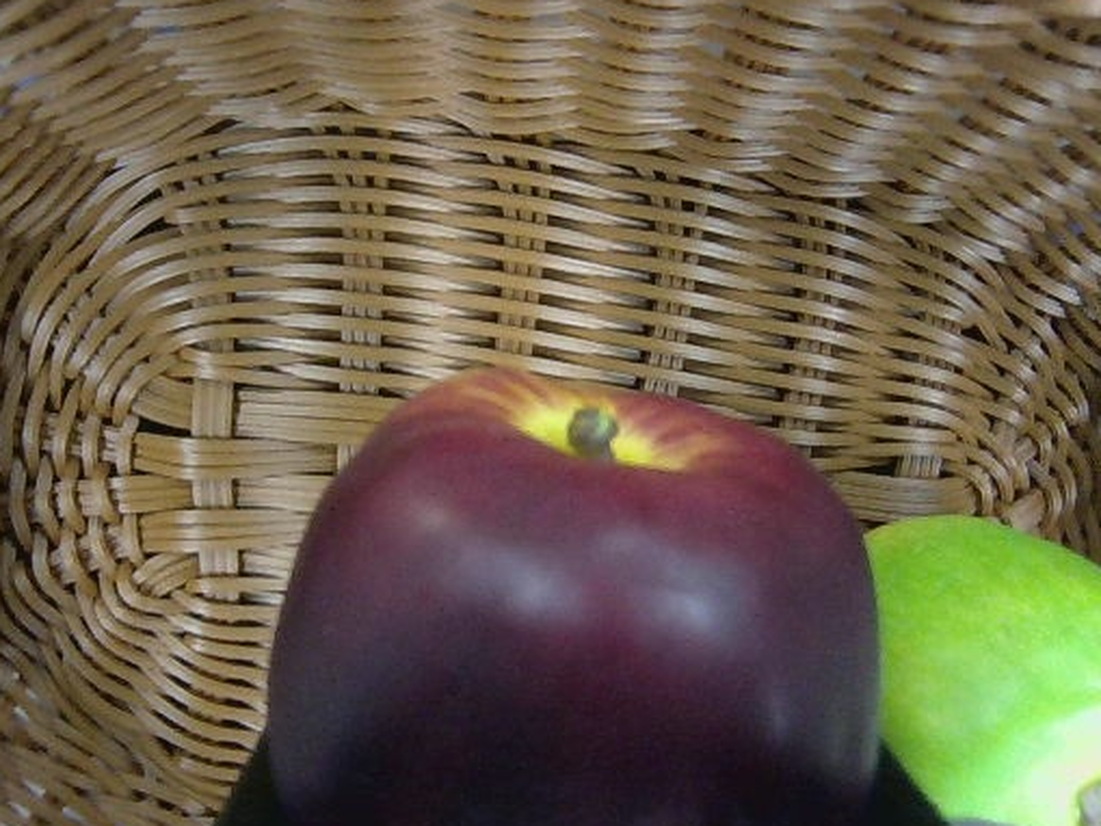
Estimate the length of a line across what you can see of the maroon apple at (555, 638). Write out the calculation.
Physical size ≈ 8.0 cm
Opposite edges: (275, 638), (877, 638)
Apparent size = 877 - 275 = 602 px
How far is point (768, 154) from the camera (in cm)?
21.6
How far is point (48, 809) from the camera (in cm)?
21.5
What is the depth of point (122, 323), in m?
0.214
